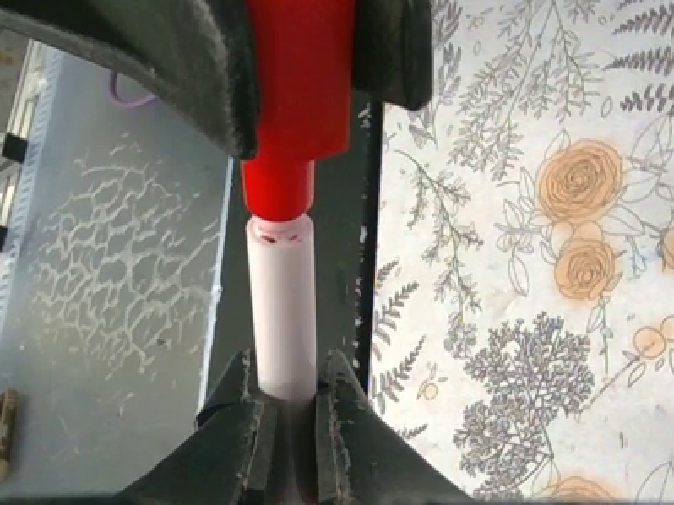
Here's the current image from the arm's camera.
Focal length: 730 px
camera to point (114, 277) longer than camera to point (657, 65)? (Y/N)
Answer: Y
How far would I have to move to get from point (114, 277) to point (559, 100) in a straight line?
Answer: 378 mm
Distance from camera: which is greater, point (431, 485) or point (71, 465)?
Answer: Point (71, 465)
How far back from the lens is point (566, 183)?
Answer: 334 mm
